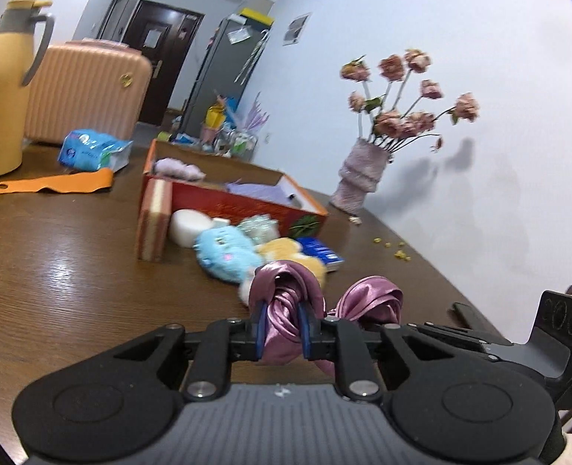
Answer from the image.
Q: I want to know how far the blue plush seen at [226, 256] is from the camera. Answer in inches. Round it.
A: Roughly 13 in
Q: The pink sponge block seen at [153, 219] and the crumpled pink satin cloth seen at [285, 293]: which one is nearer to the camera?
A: The crumpled pink satin cloth
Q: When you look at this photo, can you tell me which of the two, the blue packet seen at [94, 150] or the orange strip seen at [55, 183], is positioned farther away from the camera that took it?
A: The blue packet
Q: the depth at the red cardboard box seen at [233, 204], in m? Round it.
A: Roughly 0.43 m
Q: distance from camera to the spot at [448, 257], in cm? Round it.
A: Roughly 77 cm
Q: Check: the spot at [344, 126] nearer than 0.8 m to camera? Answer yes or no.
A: No
